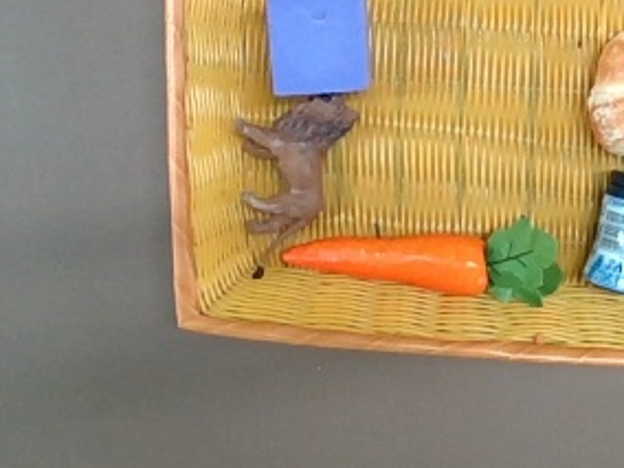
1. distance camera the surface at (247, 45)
Roughly 58.0 centimeters.
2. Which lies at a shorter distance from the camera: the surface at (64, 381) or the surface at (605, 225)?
The surface at (605, 225).
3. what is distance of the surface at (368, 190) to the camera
Roughly 58.8 centimeters.
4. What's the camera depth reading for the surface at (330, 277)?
Roughly 59.0 centimeters.
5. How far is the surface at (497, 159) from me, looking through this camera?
Roughly 57.1 centimeters.
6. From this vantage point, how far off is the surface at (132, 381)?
Roughly 63.4 centimeters.
